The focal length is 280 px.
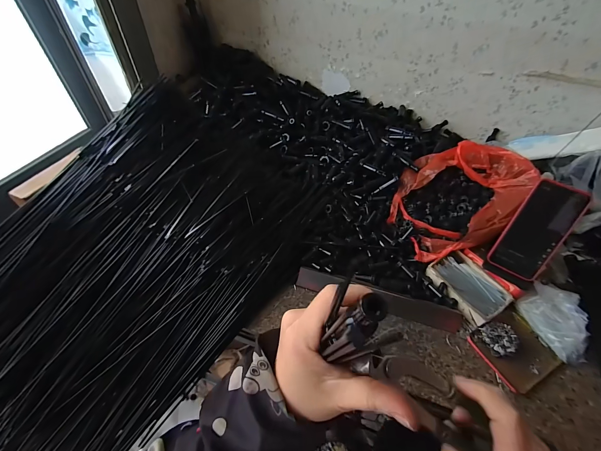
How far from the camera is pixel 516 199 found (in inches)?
21.83

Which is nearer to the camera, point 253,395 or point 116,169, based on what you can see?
point 253,395

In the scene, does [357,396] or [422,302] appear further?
[422,302]

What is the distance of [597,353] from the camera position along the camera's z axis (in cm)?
46.5

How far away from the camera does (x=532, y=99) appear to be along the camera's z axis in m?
0.68

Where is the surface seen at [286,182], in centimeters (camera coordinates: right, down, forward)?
(-3.1, -9.4, 62.2)

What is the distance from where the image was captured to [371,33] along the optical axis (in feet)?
2.26

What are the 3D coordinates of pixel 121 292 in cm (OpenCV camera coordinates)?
(-27.6, 10.3, 43.7)

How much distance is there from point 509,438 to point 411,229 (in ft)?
1.30

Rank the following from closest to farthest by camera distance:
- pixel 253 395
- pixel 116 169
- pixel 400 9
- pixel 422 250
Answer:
1. pixel 253 395
2. pixel 116 169
3. pixel 422 250
4. pixel 400 9

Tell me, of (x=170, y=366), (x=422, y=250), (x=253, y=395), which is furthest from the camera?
(x=422, y=250)

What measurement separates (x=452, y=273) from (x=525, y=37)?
0.53 m

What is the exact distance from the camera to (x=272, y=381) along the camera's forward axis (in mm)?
203

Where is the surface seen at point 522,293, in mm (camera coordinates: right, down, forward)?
(395, 121, 506)

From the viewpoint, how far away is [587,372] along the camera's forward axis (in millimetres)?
458

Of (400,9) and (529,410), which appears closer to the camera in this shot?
(529,410)

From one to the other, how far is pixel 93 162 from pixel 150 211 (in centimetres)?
12.8

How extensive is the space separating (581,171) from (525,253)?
27.9 cm

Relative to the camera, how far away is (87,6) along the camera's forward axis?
69.3cm

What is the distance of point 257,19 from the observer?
0.76m

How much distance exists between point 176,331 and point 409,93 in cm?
77.3

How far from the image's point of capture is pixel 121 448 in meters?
0.36

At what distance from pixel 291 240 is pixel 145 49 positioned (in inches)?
22.86
